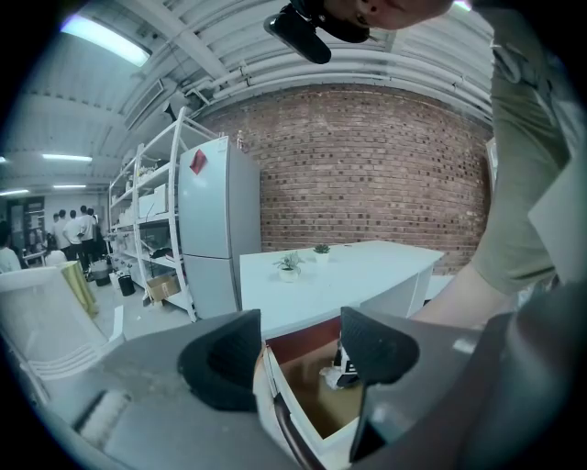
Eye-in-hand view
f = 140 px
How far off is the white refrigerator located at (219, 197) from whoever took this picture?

31.3 inches.

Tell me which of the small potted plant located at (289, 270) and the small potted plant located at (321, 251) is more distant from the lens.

The small potted plant located at (321, 251).

